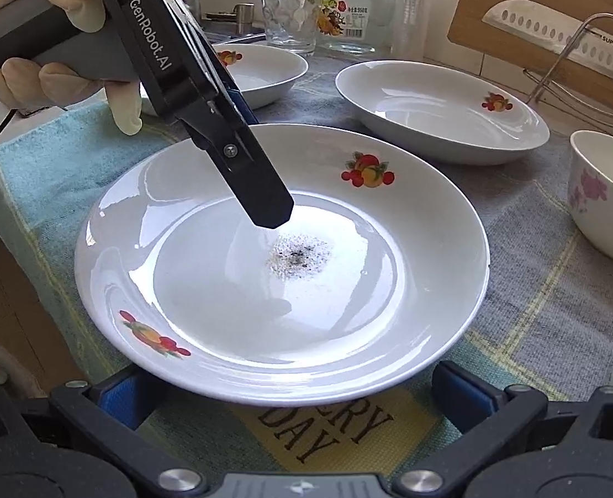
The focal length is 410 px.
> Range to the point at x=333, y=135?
24.2 centimeters.
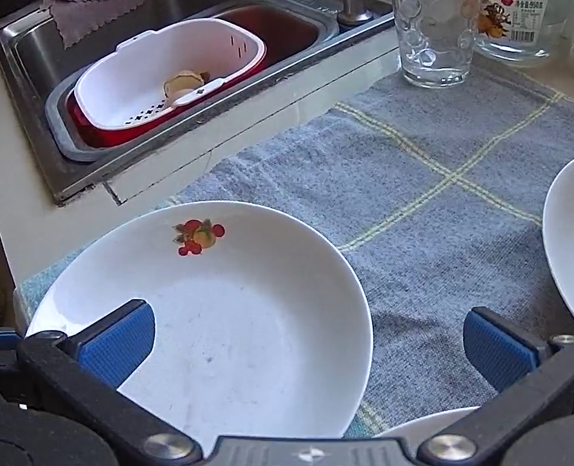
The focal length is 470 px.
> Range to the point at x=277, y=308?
25.5 centimeters.
